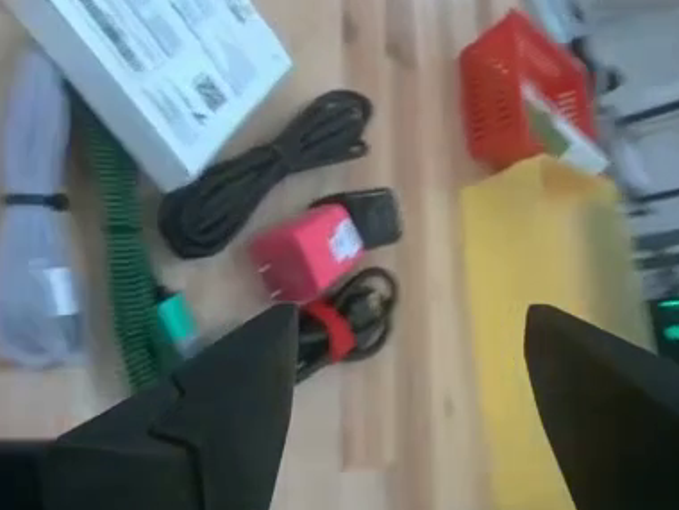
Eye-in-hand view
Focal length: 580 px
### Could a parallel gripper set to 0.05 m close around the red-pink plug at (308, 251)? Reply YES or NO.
YES

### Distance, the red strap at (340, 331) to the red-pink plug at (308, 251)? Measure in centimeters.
roughly 4.5 cm

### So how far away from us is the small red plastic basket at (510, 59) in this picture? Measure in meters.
Roughly 0.431 m.

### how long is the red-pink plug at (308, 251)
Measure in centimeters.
Probably 5.0 cm.

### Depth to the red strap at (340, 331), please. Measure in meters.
It's about 0.275 m away.

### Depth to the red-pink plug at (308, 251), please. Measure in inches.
It's roughly 10.1 in from the lens.

